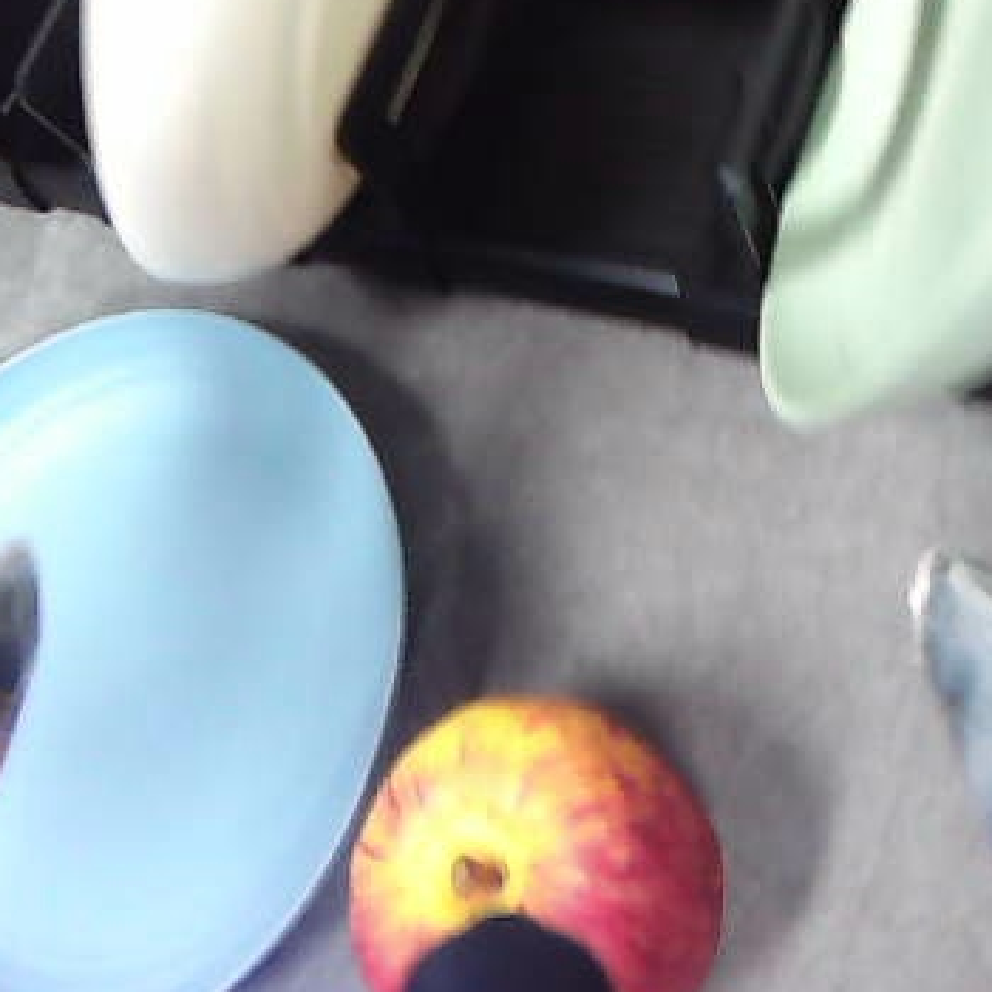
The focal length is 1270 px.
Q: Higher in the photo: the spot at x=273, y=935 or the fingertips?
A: The fingertips
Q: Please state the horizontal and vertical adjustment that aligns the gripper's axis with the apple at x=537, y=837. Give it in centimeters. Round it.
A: 1 cm to the right / 10 cm down
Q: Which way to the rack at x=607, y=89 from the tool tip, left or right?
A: Right
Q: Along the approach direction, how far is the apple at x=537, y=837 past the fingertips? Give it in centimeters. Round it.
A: 7 cm
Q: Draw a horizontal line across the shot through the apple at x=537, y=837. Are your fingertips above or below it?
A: Above
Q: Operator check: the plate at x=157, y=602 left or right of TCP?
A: Left
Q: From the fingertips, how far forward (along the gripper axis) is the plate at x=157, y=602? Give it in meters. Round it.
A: 0.20 m
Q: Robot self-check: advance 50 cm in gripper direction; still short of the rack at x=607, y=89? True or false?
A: False
